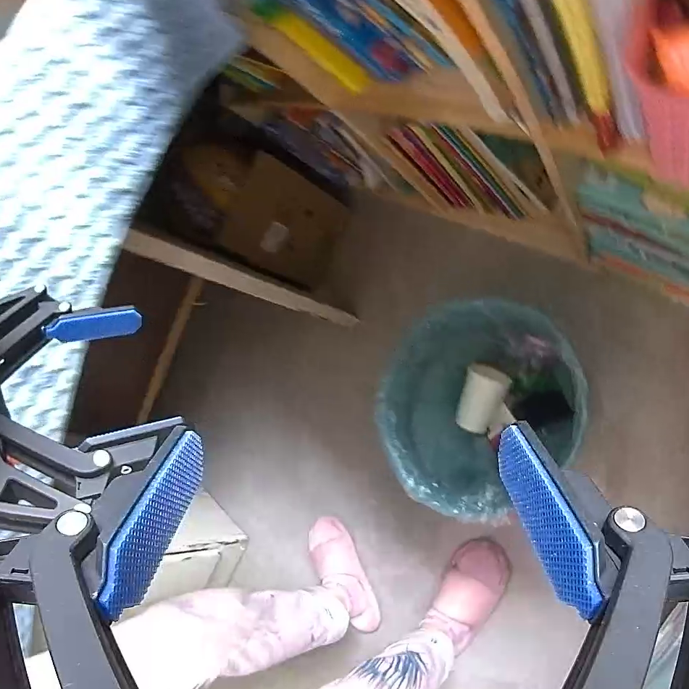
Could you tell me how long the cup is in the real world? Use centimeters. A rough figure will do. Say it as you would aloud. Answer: ten centimetres
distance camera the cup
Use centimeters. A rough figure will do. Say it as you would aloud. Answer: sixty-one centimetres
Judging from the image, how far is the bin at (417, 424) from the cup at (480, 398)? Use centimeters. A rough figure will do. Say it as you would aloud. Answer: twelve centimetres
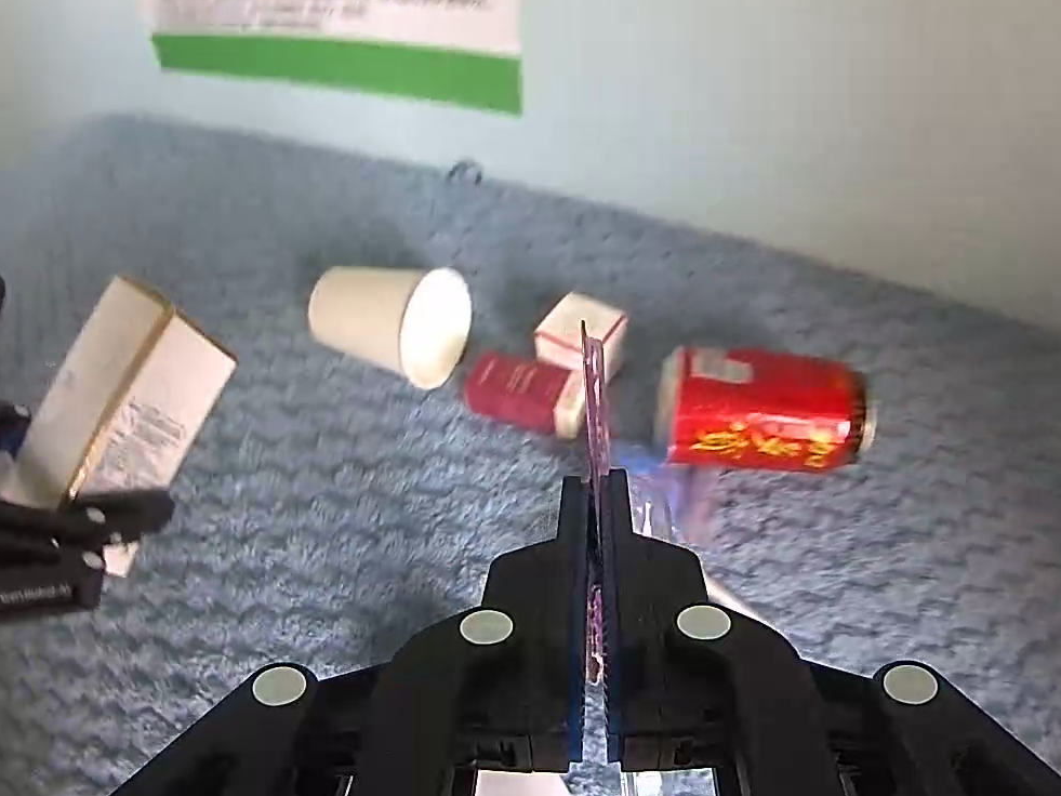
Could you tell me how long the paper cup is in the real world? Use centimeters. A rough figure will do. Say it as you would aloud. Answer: ten centimetres
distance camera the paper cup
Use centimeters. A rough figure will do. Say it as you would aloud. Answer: thirty-six centimetres
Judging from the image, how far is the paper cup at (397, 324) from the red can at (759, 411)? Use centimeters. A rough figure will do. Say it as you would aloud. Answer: twenty centimetres
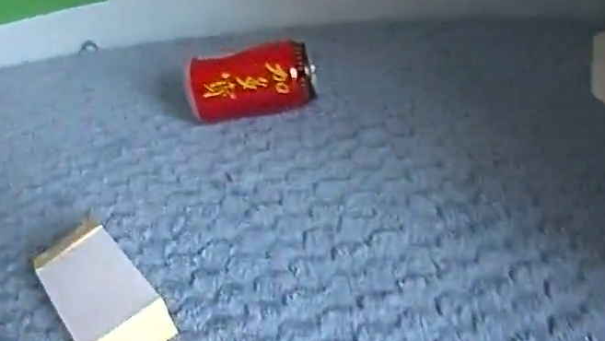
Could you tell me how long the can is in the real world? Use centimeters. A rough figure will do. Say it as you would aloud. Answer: eleven centimetres
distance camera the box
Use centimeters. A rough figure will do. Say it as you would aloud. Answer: thirty-five centimetres
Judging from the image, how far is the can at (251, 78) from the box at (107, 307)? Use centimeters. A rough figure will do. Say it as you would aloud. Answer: twenty-four centimetres
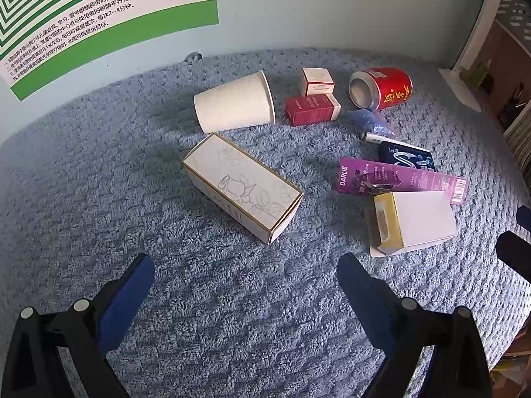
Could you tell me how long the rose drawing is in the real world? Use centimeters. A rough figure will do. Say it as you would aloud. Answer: six centimetres
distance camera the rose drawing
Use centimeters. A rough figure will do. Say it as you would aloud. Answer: twenty centimetres
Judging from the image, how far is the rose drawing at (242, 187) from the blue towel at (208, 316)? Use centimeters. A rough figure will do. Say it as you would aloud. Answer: thirteen centimetres
